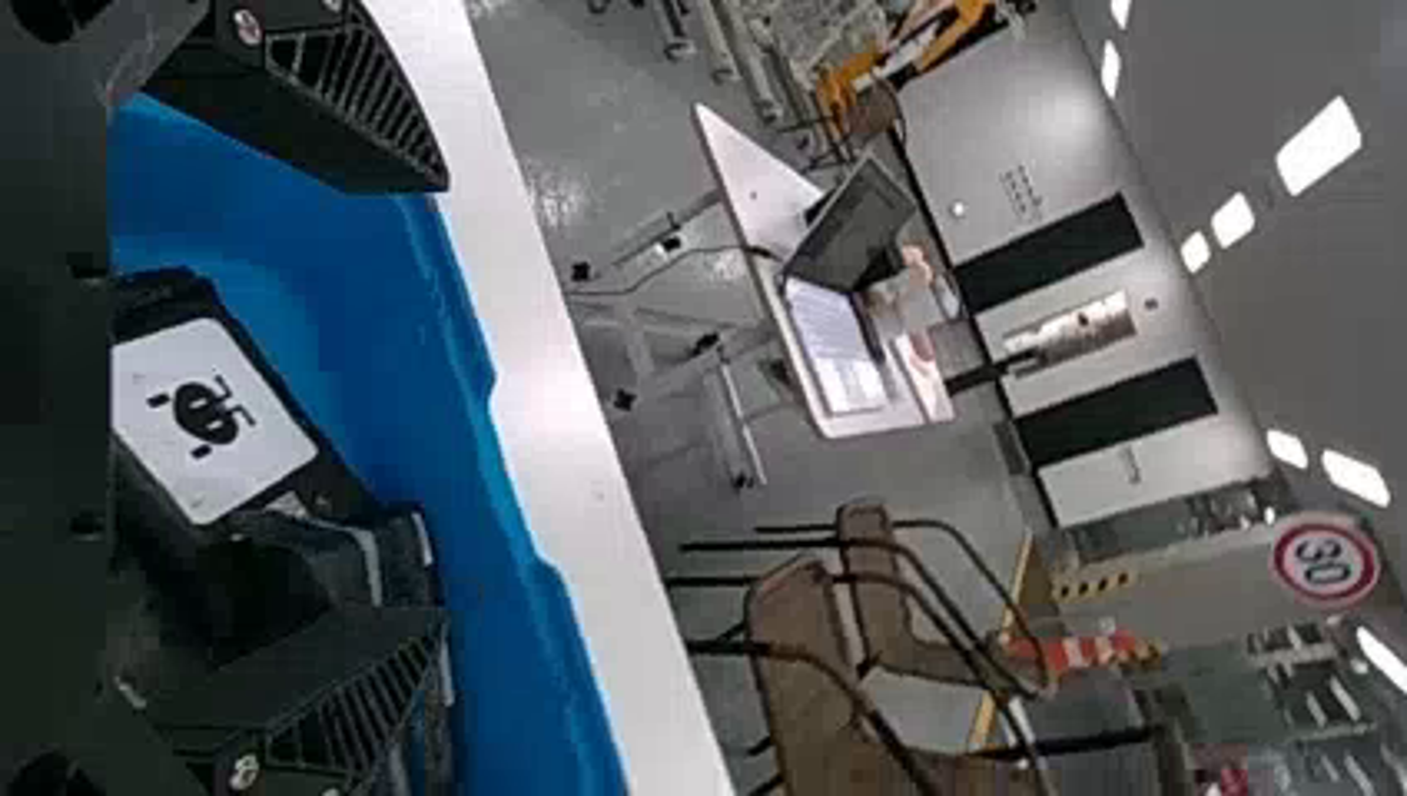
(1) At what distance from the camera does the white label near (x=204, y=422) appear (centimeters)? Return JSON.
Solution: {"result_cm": 25.4}
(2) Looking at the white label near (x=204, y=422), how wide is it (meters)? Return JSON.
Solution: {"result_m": 0.065}
